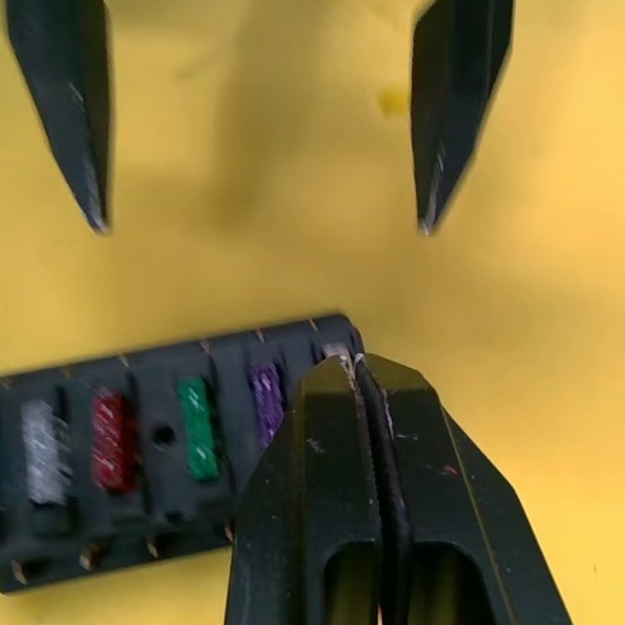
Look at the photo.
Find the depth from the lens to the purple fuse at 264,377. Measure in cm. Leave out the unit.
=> 11.9
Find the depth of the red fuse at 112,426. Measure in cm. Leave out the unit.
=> 11.2
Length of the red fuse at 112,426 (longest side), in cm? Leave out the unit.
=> 2.0
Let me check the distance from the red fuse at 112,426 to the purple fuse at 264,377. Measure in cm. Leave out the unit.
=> 3.3
